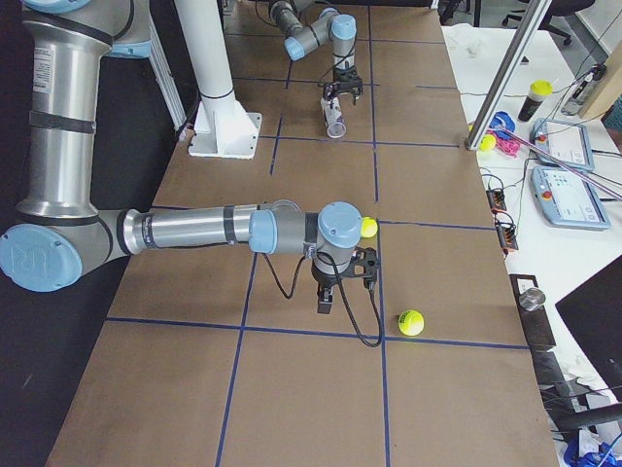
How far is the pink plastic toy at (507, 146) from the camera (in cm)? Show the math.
Actual span ≈ 10.5 cm
Edges: (496, 140), (518, 151)
Span in the image = sqrt((518 - 496)^2 + (151 - 140)^2) = 25 px
Focal length ≈ 360 px
Depth = focal length * actual span / span in the image = 360 * 10.5 / 25 = 151.2 cm
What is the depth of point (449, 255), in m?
1.159
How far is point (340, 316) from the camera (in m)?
1.041
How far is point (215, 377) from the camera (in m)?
0.946
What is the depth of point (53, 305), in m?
0.948
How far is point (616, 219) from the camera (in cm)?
137.0
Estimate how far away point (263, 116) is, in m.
1.548
